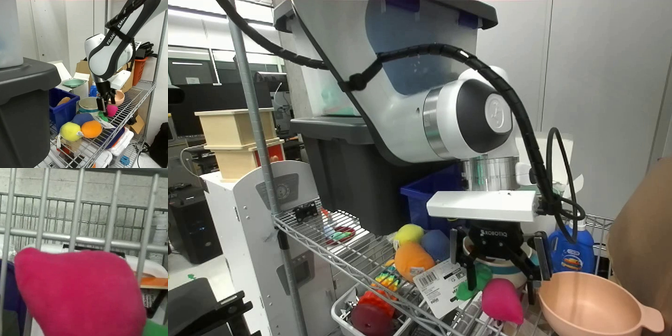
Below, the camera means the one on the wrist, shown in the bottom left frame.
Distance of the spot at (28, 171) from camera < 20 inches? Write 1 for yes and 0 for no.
0
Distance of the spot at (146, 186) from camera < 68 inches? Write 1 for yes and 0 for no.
1
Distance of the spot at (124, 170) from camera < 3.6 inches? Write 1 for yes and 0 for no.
0
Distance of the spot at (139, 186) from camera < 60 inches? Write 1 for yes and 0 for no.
1
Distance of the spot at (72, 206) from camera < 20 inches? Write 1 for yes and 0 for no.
0
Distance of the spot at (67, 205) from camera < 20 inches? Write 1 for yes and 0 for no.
0
